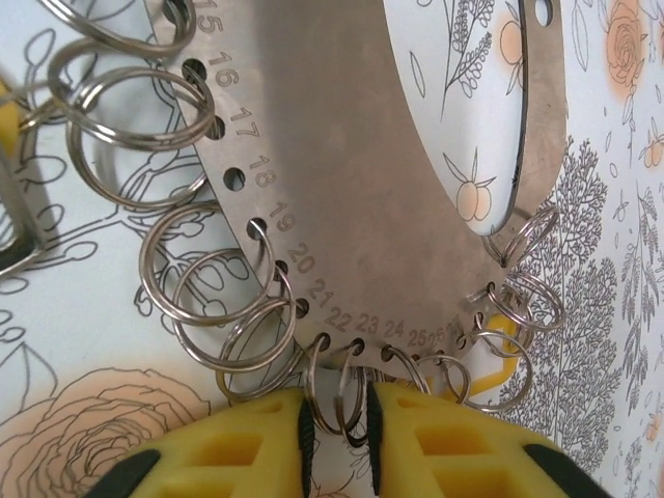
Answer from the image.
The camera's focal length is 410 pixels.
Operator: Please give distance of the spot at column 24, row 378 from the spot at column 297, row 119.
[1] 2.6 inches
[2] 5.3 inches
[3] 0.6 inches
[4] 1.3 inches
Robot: 1
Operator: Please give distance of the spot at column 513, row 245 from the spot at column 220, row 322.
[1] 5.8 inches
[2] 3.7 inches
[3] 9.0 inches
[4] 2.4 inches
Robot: 2
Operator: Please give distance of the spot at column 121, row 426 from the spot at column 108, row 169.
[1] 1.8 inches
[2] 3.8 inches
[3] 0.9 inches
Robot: 1
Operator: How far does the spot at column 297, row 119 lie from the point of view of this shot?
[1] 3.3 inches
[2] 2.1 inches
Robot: 1
